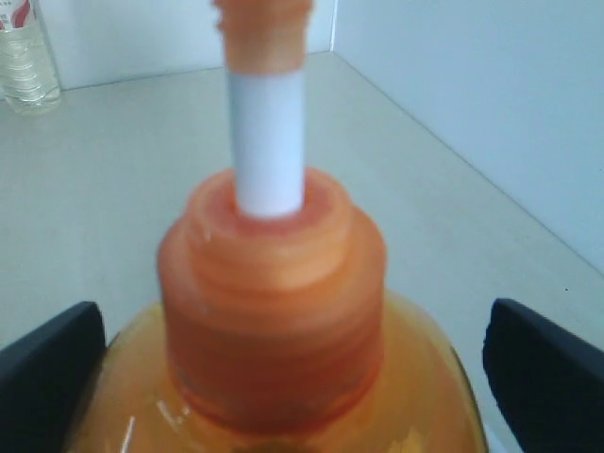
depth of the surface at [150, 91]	62.4 cm
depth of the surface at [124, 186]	46.4 cm
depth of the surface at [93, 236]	40.7 cm
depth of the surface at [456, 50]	49.8 cm
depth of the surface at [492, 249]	41.0 cm
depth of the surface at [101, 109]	57.9 cm
